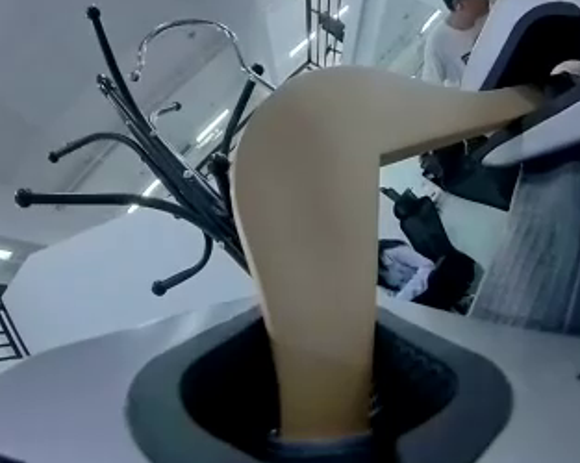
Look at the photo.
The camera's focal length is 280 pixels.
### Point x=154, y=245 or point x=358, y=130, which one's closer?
point x=358, y=130

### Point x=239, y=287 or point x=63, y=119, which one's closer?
point x=239, y=287

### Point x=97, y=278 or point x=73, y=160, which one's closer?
point x=97, y=278

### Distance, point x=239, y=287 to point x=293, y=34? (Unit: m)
5.30 m

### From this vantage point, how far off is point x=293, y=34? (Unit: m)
4.95 m

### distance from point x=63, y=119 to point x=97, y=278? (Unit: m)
3.17 m

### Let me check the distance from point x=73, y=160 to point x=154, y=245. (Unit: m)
3.51 m

